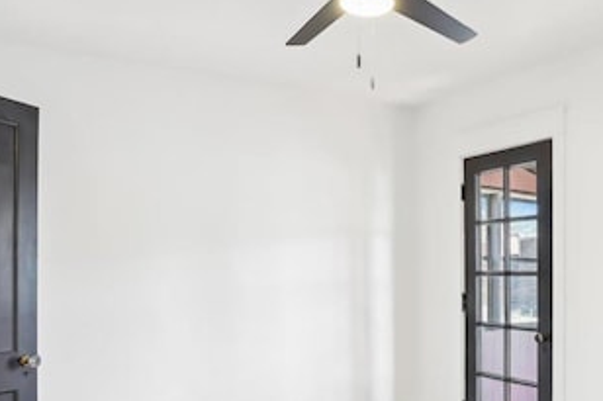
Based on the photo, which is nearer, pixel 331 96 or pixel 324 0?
pixel 324 0

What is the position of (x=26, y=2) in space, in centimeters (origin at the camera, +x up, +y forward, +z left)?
(94, 368, 130)

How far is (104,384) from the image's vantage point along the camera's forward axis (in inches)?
168

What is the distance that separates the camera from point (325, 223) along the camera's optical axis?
16.6 ft

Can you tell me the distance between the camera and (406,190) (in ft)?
17.8

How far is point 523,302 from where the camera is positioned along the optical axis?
168 inches

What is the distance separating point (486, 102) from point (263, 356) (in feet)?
7.97

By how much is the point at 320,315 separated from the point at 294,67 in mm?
1794

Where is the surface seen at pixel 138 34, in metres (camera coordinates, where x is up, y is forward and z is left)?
(0.90, 4.03, 0.87)

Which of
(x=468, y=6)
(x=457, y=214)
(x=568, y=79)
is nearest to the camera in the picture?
(x=468, y=6)

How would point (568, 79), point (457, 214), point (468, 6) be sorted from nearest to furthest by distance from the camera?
1. point (468, 6)
2. point (568, 79)
3. point (457, 214)

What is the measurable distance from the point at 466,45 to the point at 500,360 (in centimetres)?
217

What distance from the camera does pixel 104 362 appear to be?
14.0 feet

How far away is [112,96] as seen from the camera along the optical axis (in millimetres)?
4508

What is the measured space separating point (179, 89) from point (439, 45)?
1767 millimetres

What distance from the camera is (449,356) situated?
16.0ft

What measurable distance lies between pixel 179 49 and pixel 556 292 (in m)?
2.74

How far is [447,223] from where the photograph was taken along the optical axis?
5008 mm

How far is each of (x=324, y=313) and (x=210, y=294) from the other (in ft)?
2.88

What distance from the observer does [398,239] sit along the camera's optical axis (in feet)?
17.5

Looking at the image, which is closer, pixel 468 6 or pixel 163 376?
pixel 468 6

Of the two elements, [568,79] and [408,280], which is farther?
[408,280]

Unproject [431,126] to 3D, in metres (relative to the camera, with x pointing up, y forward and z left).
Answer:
(0.60, 5.28, -1.06)
